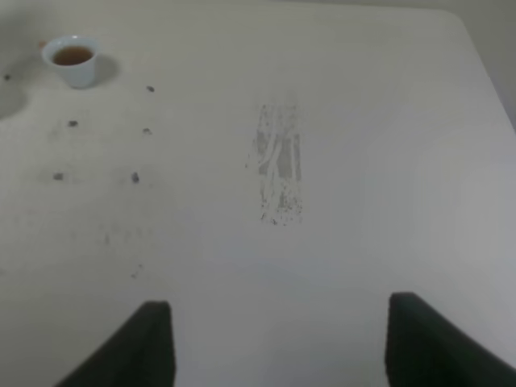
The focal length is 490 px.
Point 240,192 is 0.0 cm above the tabletop.
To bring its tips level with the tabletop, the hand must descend 24.3 cm.
